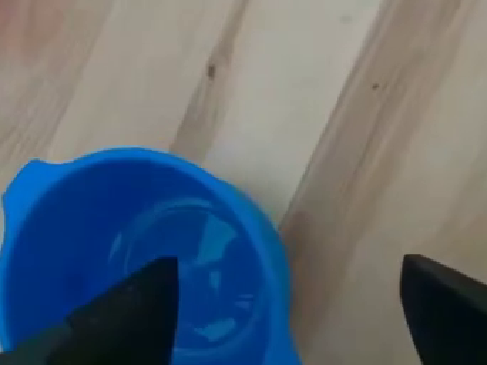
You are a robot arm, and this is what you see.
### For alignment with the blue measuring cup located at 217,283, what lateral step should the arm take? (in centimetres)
2 to the left

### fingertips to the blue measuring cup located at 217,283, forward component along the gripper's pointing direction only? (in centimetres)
4

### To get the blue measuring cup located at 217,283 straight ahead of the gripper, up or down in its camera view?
down

